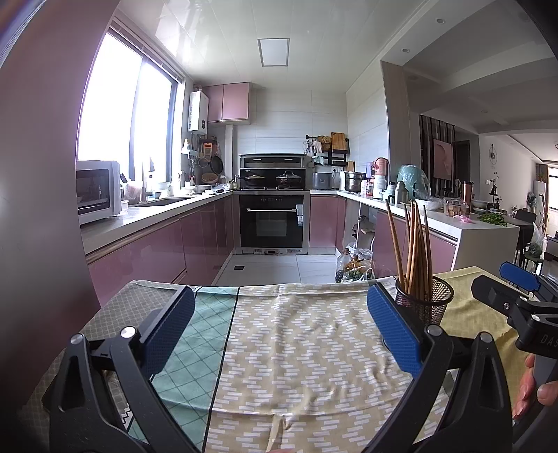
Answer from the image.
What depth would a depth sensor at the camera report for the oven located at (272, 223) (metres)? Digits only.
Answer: 2.56
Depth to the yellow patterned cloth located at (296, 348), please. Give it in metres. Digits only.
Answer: 0.26
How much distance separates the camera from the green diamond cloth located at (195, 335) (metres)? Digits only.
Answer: 0.28
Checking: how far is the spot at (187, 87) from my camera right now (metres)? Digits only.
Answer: 2.04
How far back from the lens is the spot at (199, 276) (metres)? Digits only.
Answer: 1.42
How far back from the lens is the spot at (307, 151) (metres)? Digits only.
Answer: 2.87
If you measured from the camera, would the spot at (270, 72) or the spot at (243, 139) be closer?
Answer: spot at (270, 72)
